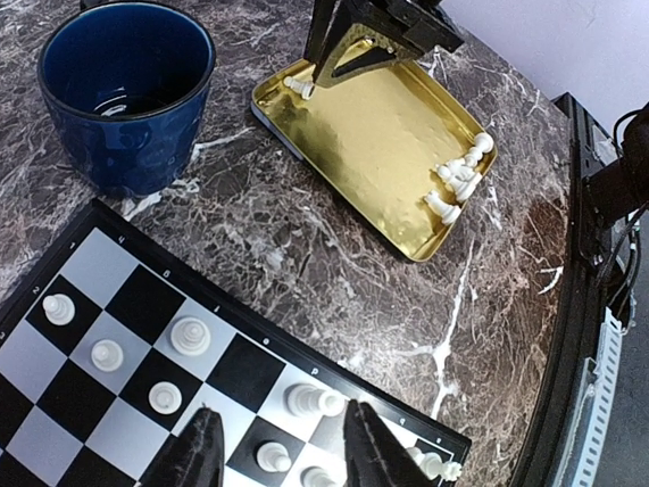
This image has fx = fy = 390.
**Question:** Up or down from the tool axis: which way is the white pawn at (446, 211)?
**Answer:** Down

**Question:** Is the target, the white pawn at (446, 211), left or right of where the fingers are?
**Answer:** Right

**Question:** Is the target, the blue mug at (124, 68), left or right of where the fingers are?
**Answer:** Left

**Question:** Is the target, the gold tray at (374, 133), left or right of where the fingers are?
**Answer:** Right

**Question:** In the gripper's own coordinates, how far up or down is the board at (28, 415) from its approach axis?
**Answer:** Down: 0.065 meters

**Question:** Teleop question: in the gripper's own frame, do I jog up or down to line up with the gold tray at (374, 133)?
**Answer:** Up

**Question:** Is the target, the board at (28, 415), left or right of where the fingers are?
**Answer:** Left

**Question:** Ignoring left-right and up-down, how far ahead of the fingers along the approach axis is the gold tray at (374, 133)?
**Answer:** 0.238 meters

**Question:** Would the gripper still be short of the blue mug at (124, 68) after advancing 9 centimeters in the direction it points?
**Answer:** Yep

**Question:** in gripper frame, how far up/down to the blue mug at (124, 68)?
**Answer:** Up: 0.081 meters

